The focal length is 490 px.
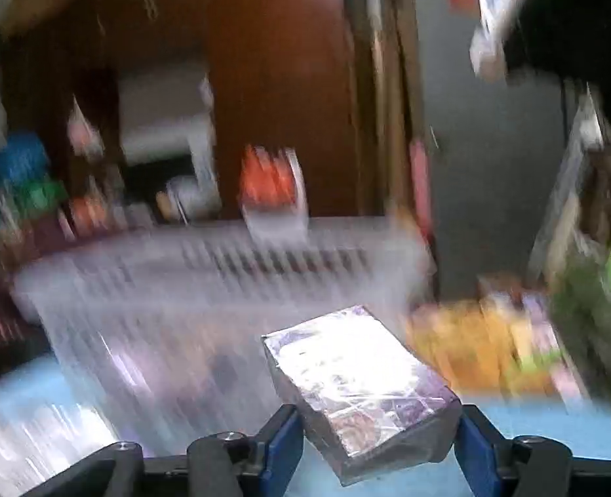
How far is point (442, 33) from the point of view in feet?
7.916

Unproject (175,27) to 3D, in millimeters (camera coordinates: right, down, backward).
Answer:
(-790, -1292, -2588)

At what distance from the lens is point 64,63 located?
290.9 cm

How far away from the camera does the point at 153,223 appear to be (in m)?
2.918

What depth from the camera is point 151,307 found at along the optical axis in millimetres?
270

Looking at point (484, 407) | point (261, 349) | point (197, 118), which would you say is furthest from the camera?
point (197, 118)

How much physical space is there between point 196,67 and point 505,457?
330.0cm

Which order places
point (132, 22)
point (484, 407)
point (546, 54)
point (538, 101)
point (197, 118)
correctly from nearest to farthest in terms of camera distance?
point (484, 407) < point (546, 54) < point (538, 101) < point (132, 22) < point (197, 118)

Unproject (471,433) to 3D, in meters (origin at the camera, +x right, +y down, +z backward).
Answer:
(0.043, 0.048, -0.116)

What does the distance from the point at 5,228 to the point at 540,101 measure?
3.302 meters

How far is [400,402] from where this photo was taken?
0.426ft

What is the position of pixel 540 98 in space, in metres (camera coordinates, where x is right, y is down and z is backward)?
(1.220, -0.841, -2.321)

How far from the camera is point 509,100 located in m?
2.372

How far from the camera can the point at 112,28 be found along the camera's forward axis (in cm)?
273.7

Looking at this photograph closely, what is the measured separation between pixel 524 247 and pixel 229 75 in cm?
185.0

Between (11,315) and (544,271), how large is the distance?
5.673 feet

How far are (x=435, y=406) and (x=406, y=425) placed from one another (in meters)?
0.010

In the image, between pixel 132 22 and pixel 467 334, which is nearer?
pixel 467 334

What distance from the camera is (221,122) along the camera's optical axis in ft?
8.502

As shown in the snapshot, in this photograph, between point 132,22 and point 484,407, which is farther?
point 132,22

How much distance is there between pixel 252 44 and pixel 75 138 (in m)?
1.435

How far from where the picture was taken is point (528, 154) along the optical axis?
239.4 centimetres

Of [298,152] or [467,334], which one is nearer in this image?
[467,334]
